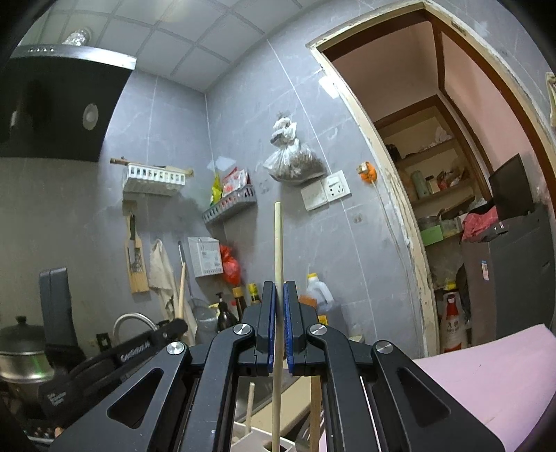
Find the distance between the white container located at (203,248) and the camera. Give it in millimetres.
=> That's 819mm.
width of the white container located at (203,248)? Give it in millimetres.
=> Around 121mm, I'd say.
